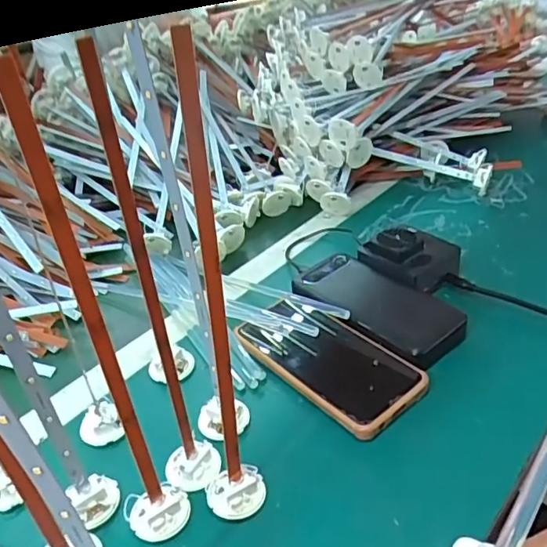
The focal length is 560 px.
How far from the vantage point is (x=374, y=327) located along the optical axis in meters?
0.47

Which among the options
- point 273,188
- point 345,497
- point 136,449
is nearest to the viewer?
point 136,449

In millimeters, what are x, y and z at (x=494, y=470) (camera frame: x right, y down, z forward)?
(153, 136, 387)

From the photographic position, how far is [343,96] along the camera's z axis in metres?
0.70

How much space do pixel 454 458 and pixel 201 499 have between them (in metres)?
0.18

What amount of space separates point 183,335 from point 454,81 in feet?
1.66

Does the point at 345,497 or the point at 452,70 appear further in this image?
the point at 452,70

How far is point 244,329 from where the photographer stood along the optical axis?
502 mm

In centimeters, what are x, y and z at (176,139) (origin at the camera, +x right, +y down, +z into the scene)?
(-12.8, -17.6, 73.7)

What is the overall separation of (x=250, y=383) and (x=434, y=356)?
15.3cm

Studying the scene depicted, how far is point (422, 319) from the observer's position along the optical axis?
0.47m

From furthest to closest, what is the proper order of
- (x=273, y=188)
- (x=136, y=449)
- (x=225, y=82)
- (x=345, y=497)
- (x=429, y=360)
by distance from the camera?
(x=225, y=82)
(x=273, y=188)
(x=429, y=360)
(x=345, y=497)
(x=136, y=449)

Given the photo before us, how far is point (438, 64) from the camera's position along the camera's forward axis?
28.79 inches

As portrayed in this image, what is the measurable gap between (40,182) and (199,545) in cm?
24.7

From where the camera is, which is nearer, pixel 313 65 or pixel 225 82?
pixel 313 65

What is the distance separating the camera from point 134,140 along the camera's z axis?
718mm

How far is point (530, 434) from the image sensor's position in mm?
417

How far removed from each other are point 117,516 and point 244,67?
688 mm

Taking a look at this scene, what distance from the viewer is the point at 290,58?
75.2 cm

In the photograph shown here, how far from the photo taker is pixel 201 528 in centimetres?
36.5

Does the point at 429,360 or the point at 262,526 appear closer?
the point at 262,526

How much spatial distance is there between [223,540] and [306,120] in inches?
18.50

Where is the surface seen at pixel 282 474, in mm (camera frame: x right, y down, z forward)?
(6, 141, 390)
